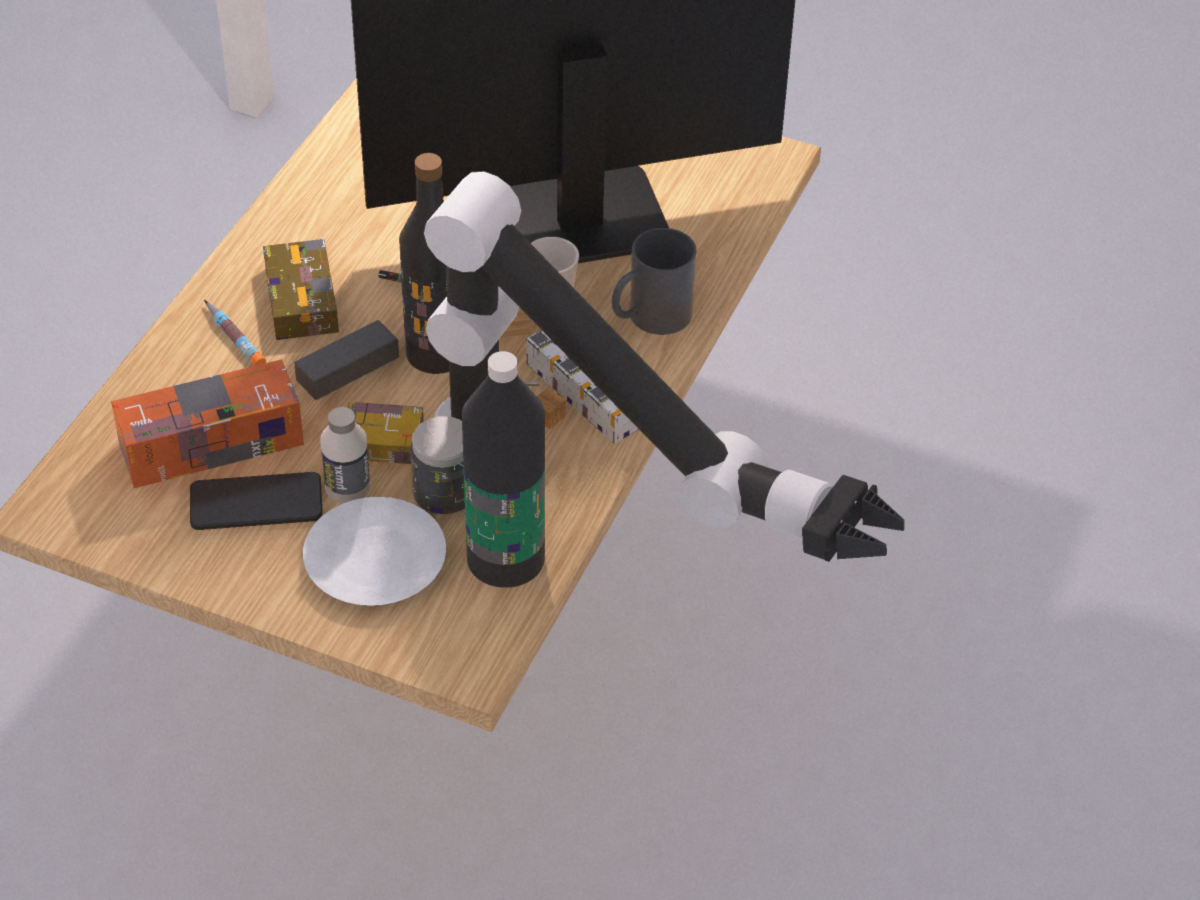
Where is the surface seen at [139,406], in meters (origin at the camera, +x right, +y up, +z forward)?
(-0.529, 0.050, 2.647)

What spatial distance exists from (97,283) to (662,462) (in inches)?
39.85

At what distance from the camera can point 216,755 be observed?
3192mm

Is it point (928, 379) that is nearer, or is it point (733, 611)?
point (733, 611)

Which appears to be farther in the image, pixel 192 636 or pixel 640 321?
pixel 192 636

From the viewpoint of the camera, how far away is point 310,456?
2698 mm

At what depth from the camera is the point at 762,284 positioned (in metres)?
3.87

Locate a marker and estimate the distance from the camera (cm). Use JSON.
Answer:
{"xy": [236, 335], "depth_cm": 281.2}

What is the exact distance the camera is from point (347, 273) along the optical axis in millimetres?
2914

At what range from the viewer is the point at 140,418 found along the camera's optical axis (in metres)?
2.63

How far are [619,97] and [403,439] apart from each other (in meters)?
0.53

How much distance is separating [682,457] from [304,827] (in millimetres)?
899

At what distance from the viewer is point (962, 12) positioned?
439.9 centimetres

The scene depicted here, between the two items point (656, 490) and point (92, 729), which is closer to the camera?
point (92, 729)

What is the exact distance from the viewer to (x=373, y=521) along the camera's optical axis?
103.24 inches

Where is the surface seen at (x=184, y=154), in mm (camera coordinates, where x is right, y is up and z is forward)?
(-734, 522, 4069)

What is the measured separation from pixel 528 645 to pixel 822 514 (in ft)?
1.15

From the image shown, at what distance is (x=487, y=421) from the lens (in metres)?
2.39
